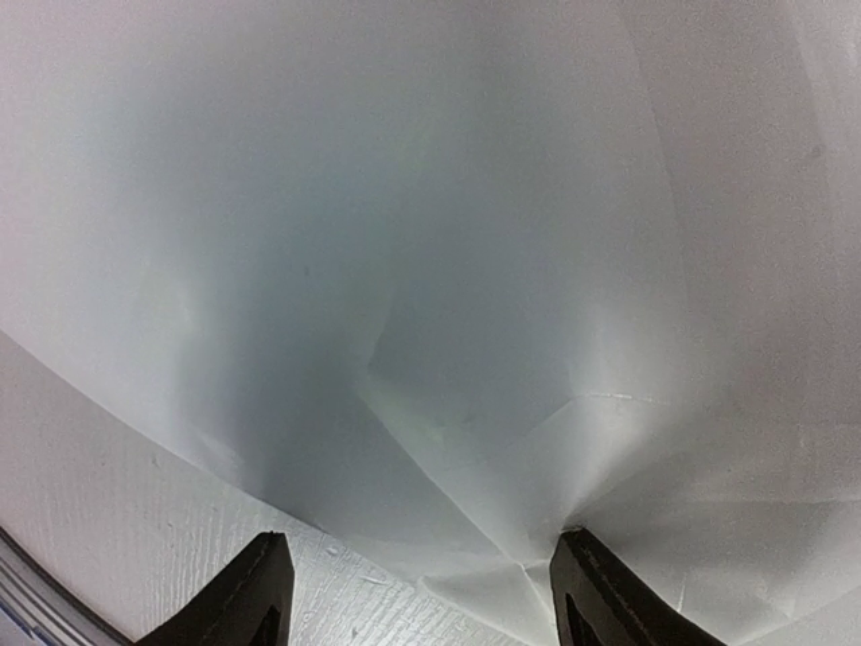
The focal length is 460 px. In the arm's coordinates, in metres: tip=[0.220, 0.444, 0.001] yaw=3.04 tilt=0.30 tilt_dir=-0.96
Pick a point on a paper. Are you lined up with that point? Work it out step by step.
Paper: at (444, 269)
Spot straight below the gripper: (435, 539)
Gap right in the image ≈ 0.002 m
Gap up in the image ≈ 0.061 m
Image right, in the arm's axes = (cos(yaw), sin(yaw)) = (cos(3.04), sin(3.04)) = (-0.995, 0.101)
Image up, in the arm's axes = (-sin(yaw), cos(yaw)) = (-0.101, -0.995)
Move = gap right × image right + gap up × image up = 0.002 × (-0.995, 0.101) + 0.061 × (-0.101, -0.995) = (-0.008, -0.060) m
New position = tip + move = (0.220, 0.444) + (-0.008, -0.060) = (0.212, 0.384) m
Length of the move = √((-0.008)² + (-0.060)²) = 0.061 m
Lined up (within 0.02 m)? 0.061 ≥ 0.02, so no
